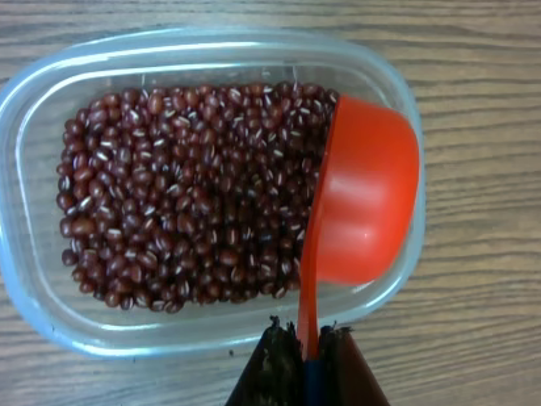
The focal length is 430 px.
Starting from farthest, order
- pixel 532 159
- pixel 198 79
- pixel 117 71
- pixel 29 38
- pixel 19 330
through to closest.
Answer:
pixel 532 159
pixel 19 330
pixel 29 38
pixel 198 79
pixel 117 71

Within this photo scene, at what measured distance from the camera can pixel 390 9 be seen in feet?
0.753

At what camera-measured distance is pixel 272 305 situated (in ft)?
0.633

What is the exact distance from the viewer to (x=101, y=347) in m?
0.165

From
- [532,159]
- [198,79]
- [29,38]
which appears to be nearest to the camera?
[198,79]

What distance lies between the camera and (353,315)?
0.178 m

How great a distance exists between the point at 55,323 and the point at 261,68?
125mm

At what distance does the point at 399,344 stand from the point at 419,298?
1.27 inches

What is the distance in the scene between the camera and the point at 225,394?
0.839 feet

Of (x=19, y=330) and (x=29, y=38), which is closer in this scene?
(x=29, y=38)

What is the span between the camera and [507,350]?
0.278 m

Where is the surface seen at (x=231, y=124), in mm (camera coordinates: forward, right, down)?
(195, -17, -36)

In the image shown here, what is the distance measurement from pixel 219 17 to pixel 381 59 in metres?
0.100

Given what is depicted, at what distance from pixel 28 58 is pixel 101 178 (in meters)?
0.083

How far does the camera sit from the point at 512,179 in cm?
25.6

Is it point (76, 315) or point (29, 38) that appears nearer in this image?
point (76, 315)

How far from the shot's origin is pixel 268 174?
0.196 metres

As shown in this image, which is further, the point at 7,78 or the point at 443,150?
the point at 443,150

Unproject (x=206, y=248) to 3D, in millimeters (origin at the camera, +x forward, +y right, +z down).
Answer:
(185, -26, 19)

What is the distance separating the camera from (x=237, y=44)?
154 millimetres

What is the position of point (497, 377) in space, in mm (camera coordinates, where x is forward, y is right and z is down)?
(280, 157, 122)

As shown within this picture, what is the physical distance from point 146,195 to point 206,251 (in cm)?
3.4

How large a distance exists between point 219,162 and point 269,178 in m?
0.023
